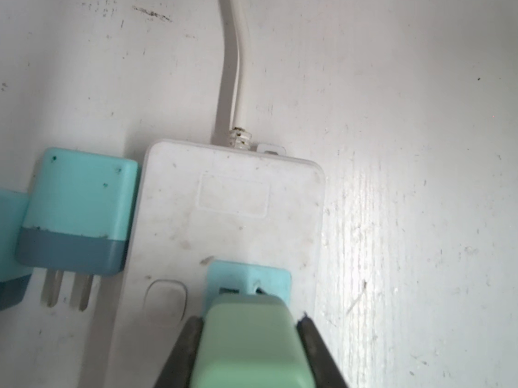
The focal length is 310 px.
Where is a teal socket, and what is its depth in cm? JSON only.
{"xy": [248, 280], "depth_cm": 12.6}
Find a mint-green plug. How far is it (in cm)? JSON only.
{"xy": [253, 363], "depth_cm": 6.2}
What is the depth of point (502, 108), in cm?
18.5
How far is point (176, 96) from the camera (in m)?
0.165
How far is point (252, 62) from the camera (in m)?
0.172
